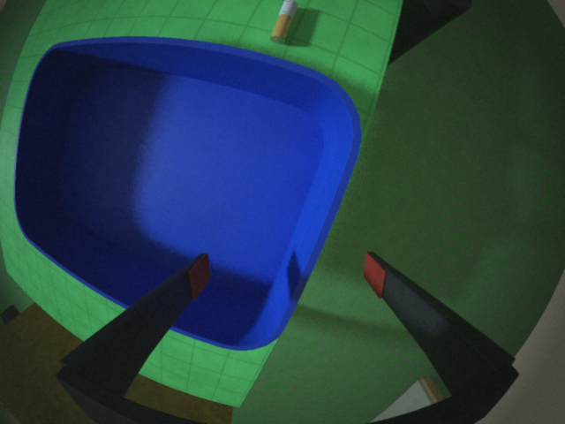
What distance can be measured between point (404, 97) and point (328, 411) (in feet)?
7.129

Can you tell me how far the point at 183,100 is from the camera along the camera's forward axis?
173 mm

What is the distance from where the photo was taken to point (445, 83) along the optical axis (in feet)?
2.491

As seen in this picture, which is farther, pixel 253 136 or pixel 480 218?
pixel 480 218

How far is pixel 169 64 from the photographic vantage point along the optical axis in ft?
0.441

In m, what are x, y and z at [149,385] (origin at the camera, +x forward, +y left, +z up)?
(0.345, 0.314, -0.411)

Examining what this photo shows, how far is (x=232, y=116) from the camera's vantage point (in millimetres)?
179

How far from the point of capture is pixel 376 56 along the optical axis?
171mm

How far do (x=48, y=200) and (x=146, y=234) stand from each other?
15.5cm

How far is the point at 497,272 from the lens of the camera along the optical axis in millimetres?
1036

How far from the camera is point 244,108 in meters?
0.178

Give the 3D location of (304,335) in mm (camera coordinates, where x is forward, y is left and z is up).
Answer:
(1028, -112, -638)

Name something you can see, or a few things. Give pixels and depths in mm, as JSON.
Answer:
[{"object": "bin", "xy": [184, 175], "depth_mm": 189}, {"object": "battery", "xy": [283, 22], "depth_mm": 150}]

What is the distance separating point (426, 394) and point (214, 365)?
6.363 feet

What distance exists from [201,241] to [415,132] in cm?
98.0

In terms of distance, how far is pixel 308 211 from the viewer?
6.81 inches

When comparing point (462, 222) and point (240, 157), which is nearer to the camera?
point (240, 157)

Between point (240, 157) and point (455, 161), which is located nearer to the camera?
point (240, 157)
